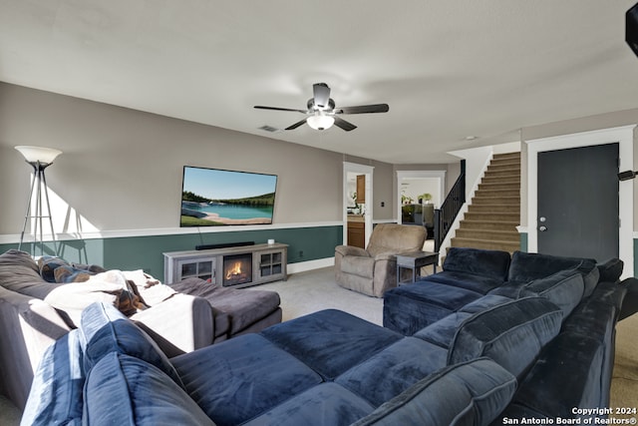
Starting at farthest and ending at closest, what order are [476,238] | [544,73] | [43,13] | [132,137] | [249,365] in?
[476,238]
[132,137]
[544,73]
[43,13]
[249,365]

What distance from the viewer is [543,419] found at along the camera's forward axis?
0.77 metres

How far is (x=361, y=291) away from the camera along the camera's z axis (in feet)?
13.5

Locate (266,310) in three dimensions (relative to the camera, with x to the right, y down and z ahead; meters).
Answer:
(-0.46, 0.85, 2.48)

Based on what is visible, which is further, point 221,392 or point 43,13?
point 43,13

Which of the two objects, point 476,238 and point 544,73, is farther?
point 476,238

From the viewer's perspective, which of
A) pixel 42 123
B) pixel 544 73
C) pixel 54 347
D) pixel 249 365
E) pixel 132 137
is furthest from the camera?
pixel 132 137

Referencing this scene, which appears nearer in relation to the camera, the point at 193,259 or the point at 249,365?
the point at 249,365

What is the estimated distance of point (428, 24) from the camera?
6.41 feet

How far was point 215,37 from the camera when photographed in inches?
83.0

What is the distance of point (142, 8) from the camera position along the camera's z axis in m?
1.82

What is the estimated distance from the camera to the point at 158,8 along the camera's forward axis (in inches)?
71.5

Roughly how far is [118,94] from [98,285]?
255 cm

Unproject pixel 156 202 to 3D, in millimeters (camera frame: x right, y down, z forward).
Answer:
(-2247, -151, 3928)

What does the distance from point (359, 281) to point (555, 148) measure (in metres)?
3.45

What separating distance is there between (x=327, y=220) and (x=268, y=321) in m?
3.76

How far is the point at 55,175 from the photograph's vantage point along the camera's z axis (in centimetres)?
320

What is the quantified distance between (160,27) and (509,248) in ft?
19.2

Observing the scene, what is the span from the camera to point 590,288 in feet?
5.60

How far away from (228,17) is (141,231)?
9.90ft

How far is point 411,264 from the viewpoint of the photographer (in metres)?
3.72

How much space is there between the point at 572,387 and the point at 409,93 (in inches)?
114

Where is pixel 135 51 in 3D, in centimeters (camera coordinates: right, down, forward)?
(-148, -130, 229)
